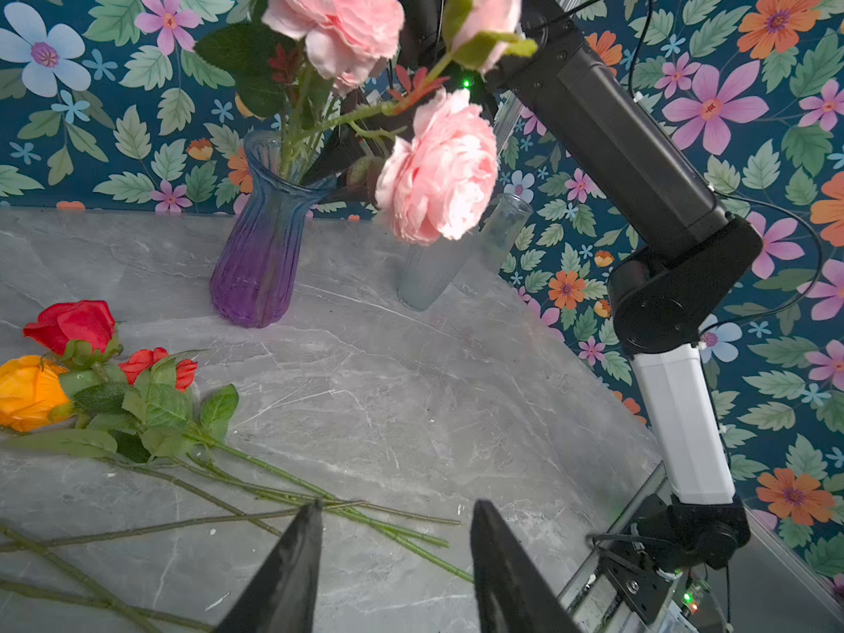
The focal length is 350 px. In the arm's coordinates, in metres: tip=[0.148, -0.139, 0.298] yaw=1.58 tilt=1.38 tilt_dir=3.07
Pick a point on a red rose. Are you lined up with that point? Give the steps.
Red rose: pixel (69, 322)
Where the gripper would land if it went straight down: below the image
Error right in the image ≈ -0.230 m
Error up in the image ≈ 0.201 m
Image right, in the arm's axes = (cos(yaw), sin(yaw)) = (cos(1.58), sin(1.58)) = (-0.009, 1.000)
Image up, in the arm's axes = (-sin(yaw), cos(yaw)) = (-1.000, -0.009)
Move = error right * image right + error up * image up = -0.230 * (-0.009, 1.000) + 0.201 * (-1.000, -0.009) = (-0.199, -0.232) m
Target = tip + move = (0.148, -0.139) + (-0.199, -0.232) = (-0.051, -0.371) m
Length of the move = sqrt((-0.199)^2 + (-0.232)^2) = 0.306 m
Lined up (within 0.02 m)? 0.306 >= 0.02, so no
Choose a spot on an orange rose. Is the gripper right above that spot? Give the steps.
Orange rose: pixel (24, 399)
Where the gripper would land if it went straight down: below the image
Error right in the image ≈ -0.243 m
Error up in the image ≈ 0.155 m
Image right, in the arm's axes = (cos(yaw), sin(yaw)) = (cos(1.58), sin(1.58)) = (-0.009, 1.000)
Image up, in the arm's axes = (-sin(yaw), cos(yaw)) = (-1.000, -0.009)
Move = error right * image right + error up * image up = -0.243 * (-0.009, 1.000) + 0.155 * (-1.000, -0.009) = (-0.153, -0.244) m
Target = tip + move = (0.148, -0.139) + (-0.153, -0.244) = (-0.005, -0.383) m
Length of the move = sqrt((-0.153)^2 + (-0.244)^2) = 0.288 m
Lined up (within 0.02 m)? 0.288 >= 0.02, so no
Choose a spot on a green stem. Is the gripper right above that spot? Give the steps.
Green stem: pixel (130, 612)
Where the gripper would land if it went straight down: below the image
Error right in the image ≈ -0.106 m
Error up in the image ≈ 0.040 m
Image right, in the arm's axes = (cos(yaw), sin(yaw)) = (cos(1.58), sin(1.58)) = (-0.009, 1.000)
Image up, in the arm's axes = (-sin(yaw), cos(yaw)) = (-1.000, -0.009)
Move = error right * image right + error up * image up = -0.106 * (-0.009, 1.000) + 0.040 * (-1.000, -0.009) = (-0.039, -0.106) m
Target = tip + move = (0.148, -0.139) + (-0.039, -0.106) = (0.109, -0.245) m
Length of the move = sqrt((-0.039)^2 + (-0.106)^2) = 0.113 m
Lined up (within 0.02 m)? 0.113 >= 0.02, so no
